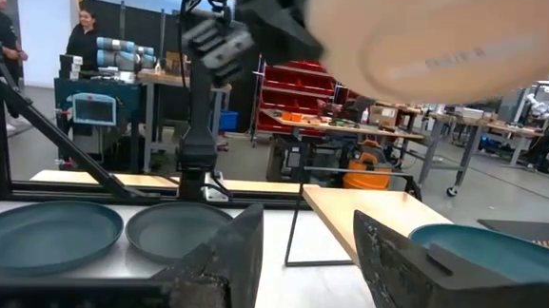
Q1. Which has the larger distance to the camera, the spot at pixel (146, 97) or the spot at pixel (435, 207)?
A1. spot at pixel (435, 207)

Q2. Which has the larger distance to the camera, the spot at pixel (79, 48) or the spot at pixel (232, 135)?
A2. spot at pixel (232, 135)

Q3. Which has the larger distance to the camera, the spot at pixel (547, 89) or the spot at pixel (378, 168)?
A3. spot at pixel (547, 89)

